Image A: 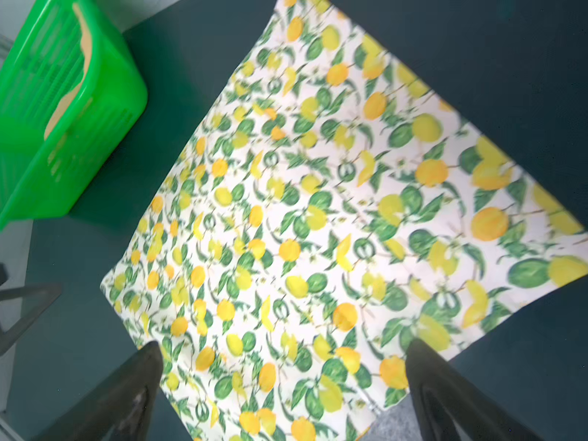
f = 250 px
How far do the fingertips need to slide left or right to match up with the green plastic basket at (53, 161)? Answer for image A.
12.7 in left, roughly.
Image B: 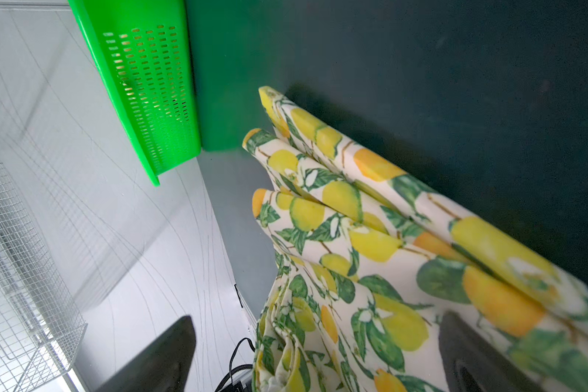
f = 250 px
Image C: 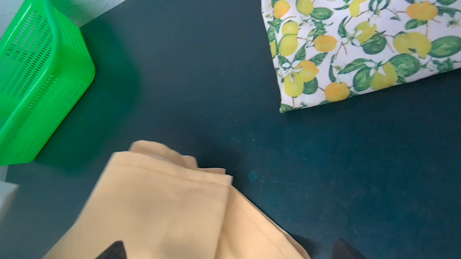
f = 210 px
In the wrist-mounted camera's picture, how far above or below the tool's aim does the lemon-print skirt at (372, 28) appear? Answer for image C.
Roughly 3.3 in up.
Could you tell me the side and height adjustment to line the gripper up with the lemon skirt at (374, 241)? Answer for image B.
Jog 1.0 in right and 0.9 in up.
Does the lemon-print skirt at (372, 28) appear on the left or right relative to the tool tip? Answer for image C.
Should be right.
